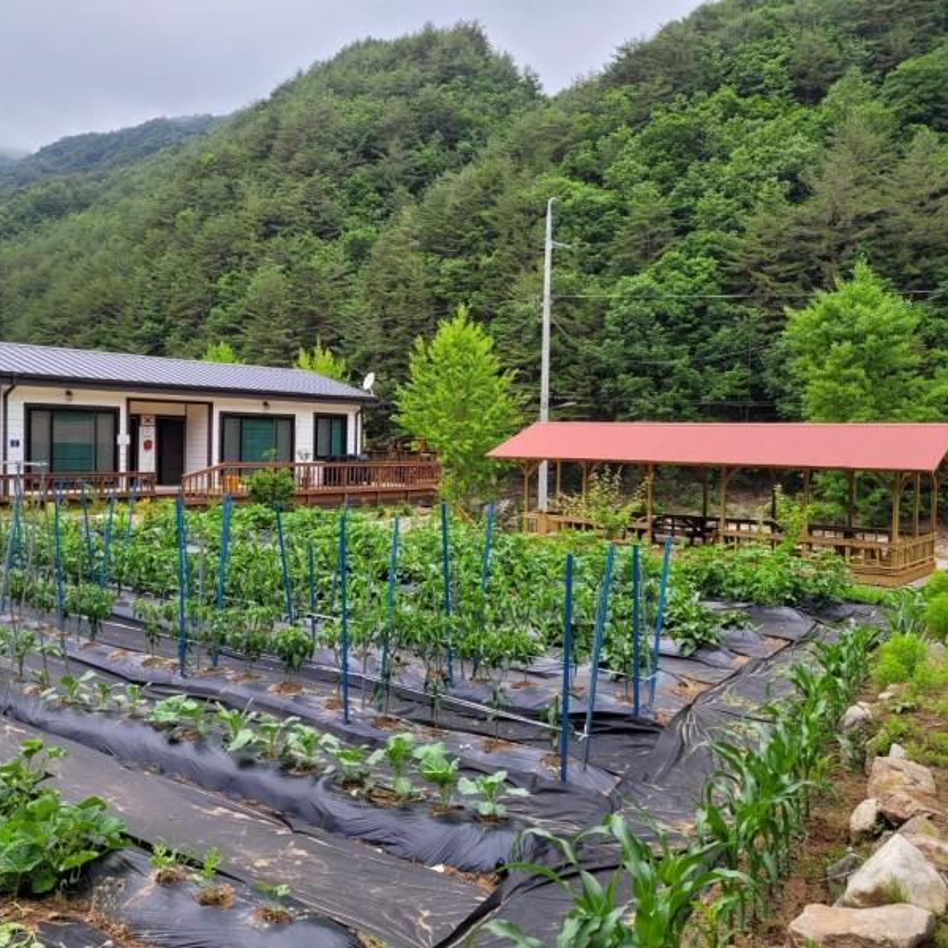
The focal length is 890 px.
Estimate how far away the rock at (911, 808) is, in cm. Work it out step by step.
Edges: (880, 815), (937, 799)
Physical span ≈ 25.2 cm
Apparent span = √((937 - 880)² + (815 - 799)²) = 59 px
Distance from the camera = focal length × physical span / apparent span = 890 × 25.2 / 59 = 380.1 cm
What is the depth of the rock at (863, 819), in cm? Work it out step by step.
Edges: (863, 799), (863, 837)
Physical span ≈ 16.2 cm
Apparent span = 837 - 799 = 38 px
Distance from the camera = focal length × physical span / apparent span = 890 × 16.2 / 38 = 379.4 cm
